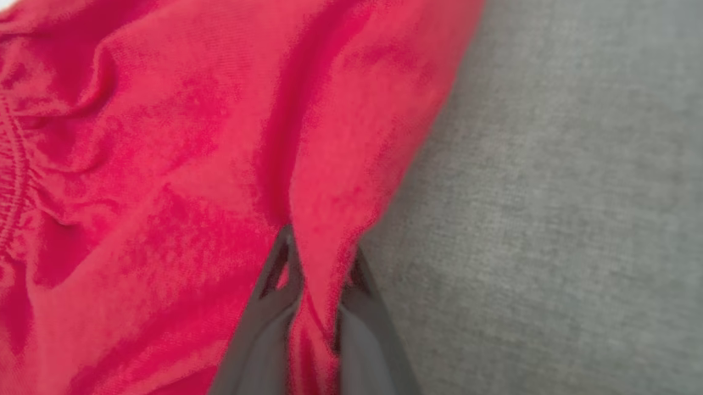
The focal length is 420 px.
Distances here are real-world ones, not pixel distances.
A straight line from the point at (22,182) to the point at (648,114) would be 207 millimeters long.
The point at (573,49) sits 98 millimeters from the camera.
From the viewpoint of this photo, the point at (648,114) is 92 millimeters away.
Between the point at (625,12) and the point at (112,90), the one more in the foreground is the point at (625,12).
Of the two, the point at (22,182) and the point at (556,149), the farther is the point at (22,182).
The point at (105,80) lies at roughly 141 millimeters from the camera.
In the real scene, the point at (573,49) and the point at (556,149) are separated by 24 millimeters, point to point.
